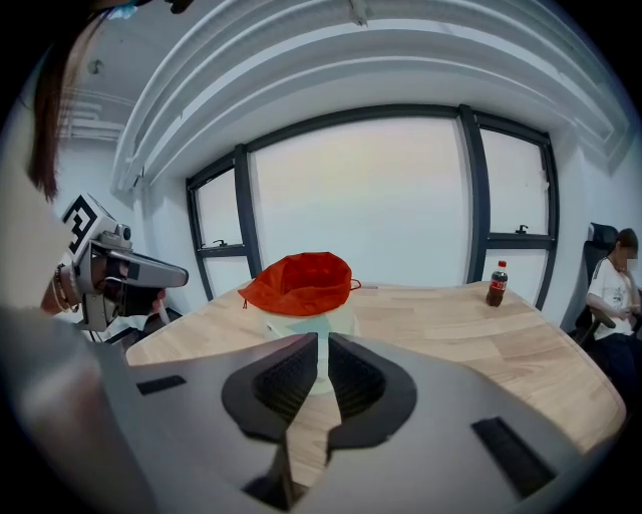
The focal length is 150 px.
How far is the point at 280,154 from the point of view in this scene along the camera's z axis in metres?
1.017

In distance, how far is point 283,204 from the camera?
3.636 ft

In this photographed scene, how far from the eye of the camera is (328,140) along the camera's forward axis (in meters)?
0.891

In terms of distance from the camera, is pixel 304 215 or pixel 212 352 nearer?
pixel 212 352

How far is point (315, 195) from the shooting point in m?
1.017

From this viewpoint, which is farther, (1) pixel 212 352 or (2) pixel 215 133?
(2) pixel 215 133

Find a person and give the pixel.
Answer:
(615, 292)

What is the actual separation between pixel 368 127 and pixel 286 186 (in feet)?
2.329

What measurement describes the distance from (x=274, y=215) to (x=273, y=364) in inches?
48.04

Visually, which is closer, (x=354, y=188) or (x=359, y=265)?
(x=354, y=188)

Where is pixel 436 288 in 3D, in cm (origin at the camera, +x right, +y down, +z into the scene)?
(49.5, 13.1, 56.4)

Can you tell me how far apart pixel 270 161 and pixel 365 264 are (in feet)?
3.569

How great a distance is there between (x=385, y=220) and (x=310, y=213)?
51.9 cm

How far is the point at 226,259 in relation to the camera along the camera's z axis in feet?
4.617

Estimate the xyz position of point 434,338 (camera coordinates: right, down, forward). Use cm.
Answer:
(29.2, 21.0, 31.6)

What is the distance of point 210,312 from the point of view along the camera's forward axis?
1.773 ft

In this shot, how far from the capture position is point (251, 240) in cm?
118.7

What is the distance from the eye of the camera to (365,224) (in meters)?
0.961
